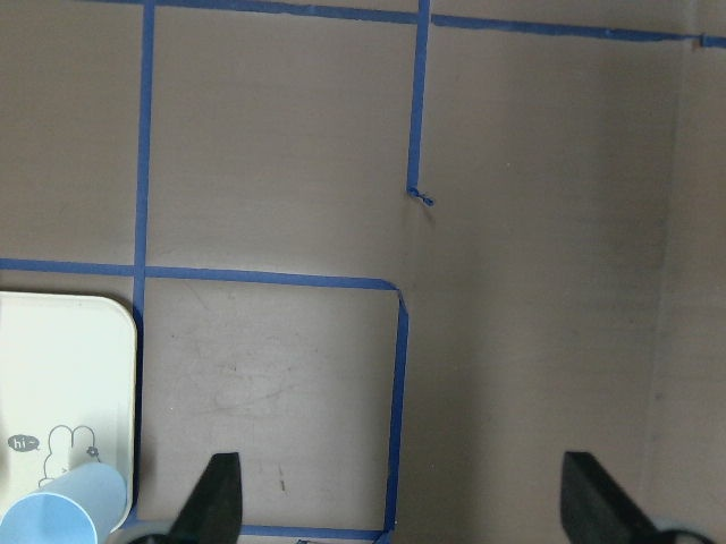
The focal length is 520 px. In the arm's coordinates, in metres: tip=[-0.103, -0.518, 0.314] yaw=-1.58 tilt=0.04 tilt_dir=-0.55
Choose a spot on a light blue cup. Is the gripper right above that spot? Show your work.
Light blue cup: at (41, 512)
Spot straight below the gripper: (372, 312)
Gap right in the picture ~ -0.280 m
Gap up in the picture ~ -0.159 m
Picture right, in the arm's axes = (cos(yaw), sin(yaw)) = (cos(-1.58), sin(-1.58)) = (-0.009, -1.000)
Picture up, in the arm's axes = (-sin(yaw), cos(yaw)) = (1.000, -0.009)
Move = gap right * picture right + gap up * picture up = -0.280 * (-0.009, -1.000) + (-0.159) * (1.000, -0.009) = (-0.156, 0.281) m
New position = tip + move = (-0.103, -0.518) + (-0.156, 0.281) = (-0.259, -0.237) m
Length of the move = sqrt((-0.156)**2 + 0.281**2) = 0.321 m
Lined up (within 0.02 m)? 0.321 >= 0.02, so no
